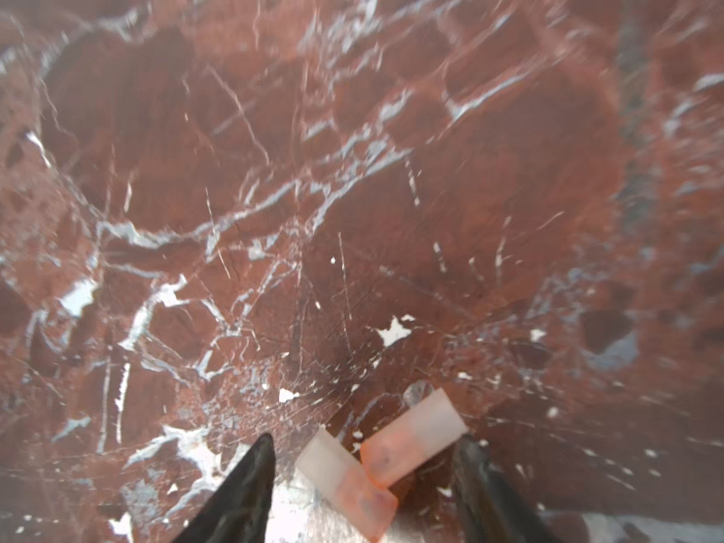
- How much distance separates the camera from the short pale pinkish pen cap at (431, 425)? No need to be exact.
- 10 cm
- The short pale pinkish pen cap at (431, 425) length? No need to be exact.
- 4 cm
